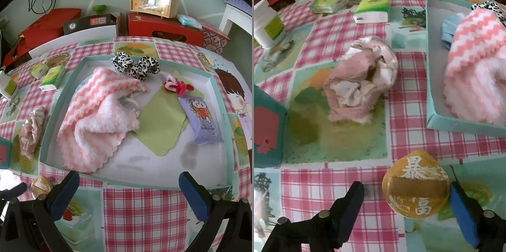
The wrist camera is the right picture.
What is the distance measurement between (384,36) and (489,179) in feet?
0.655

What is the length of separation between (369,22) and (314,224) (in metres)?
0.233

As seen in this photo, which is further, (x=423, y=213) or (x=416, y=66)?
(x=416, y=66)

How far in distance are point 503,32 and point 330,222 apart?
230 millimetres

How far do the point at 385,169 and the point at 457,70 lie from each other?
109 millimetres

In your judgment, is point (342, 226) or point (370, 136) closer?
point (342, 226)

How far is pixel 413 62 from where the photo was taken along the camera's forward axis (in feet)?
0.502

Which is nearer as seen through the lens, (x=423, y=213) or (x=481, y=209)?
(x=481, y=209)

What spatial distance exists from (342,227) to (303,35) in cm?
27.3

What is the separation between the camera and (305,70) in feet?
0.552

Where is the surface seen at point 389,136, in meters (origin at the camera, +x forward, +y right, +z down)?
(0.132, 0.008, 0.009)

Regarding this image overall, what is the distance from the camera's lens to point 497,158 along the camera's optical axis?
11.2 centimetres

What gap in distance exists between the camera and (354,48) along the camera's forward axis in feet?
0.425

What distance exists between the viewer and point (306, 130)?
0.144 metres

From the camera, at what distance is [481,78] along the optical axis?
113 mm

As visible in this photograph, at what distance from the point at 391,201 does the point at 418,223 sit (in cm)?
3.4

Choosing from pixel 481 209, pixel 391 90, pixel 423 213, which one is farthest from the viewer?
pixel 391 90

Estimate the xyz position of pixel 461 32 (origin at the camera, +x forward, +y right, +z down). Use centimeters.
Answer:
(12.2, 7.9, -10.3)

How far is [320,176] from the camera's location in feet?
0.420

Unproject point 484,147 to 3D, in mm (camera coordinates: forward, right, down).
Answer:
(117, 98, 18)

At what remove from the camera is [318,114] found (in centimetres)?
14.7

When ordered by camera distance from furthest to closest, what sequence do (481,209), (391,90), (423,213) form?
(391,90) → (423,213) → (481,209)

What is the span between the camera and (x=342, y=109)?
0.127 metres
